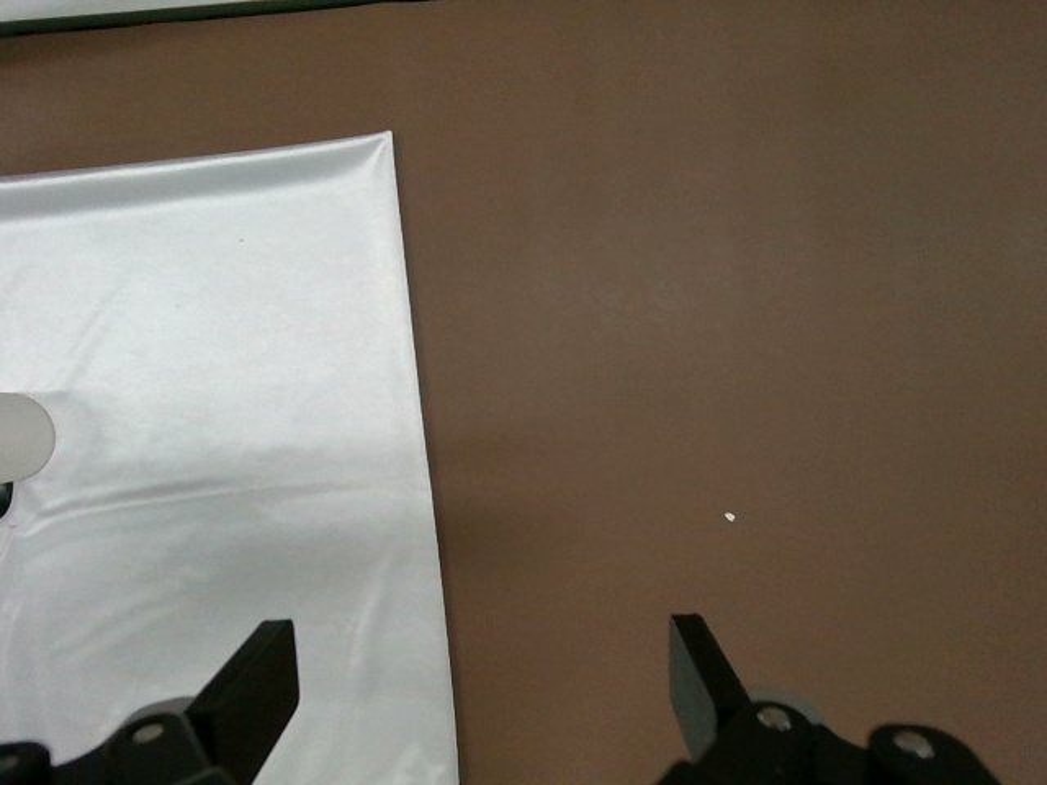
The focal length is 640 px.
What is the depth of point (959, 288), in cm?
61.8
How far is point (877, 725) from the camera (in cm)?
64.5
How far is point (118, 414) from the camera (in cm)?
62.8
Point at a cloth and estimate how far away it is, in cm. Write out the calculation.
Location: (213, 360)
Edge pixels: (19, 483), (426, 458)
Size in the image = √((426 − 19)² + (483 − 458)²) = 408 px
Actual size ≈ 41.3 cm
Depth = focal length × actual size ÷ size in the image = 640 × 41.3 ÷ 408 = 64.8 cm
